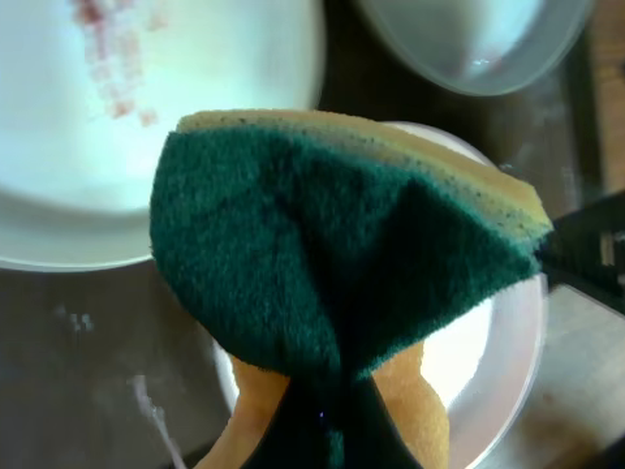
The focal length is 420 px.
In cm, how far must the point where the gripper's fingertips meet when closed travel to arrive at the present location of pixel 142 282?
12.3

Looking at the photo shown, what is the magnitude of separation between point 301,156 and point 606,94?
328mm

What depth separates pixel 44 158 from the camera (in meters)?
0.17

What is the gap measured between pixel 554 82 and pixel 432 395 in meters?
0.26

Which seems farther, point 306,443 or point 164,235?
point 164,235

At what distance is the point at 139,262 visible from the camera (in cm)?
18.7

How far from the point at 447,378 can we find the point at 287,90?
0.19 metres

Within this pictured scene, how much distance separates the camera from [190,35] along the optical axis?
0.612 ft

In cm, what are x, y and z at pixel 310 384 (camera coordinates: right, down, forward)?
(0.0, 2.8, 8.0)

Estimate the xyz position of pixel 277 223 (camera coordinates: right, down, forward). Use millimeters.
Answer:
(-6, -2, 80)

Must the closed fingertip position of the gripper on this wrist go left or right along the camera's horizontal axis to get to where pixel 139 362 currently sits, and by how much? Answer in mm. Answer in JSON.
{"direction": "left", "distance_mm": 81}

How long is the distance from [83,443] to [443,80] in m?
0.25

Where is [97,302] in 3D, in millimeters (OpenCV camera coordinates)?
(-91, 29, 183)

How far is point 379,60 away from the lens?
226 mm

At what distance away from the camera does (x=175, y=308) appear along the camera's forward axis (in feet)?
0.64

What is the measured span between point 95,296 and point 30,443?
6.4 centimetres

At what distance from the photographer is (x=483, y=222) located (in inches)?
2.81

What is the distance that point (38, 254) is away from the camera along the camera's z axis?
16.7cm

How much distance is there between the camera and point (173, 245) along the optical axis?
84 mm

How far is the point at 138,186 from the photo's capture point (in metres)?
0.18

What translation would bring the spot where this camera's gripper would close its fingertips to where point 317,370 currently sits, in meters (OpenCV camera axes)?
(-0.003, -0.008, -0.013)

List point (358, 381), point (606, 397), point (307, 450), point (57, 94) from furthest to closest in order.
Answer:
point (606, 397) → point (57, 94) → point (358, 381) → point (307, 450)

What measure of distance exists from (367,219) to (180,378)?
157 millimetres

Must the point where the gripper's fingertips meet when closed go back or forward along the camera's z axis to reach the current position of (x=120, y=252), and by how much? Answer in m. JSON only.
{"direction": "forward", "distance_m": 0.080}

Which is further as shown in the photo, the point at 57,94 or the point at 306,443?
the point at 57,94

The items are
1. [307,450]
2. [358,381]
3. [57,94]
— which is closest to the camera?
[307,450]

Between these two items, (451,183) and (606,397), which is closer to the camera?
(451,183)
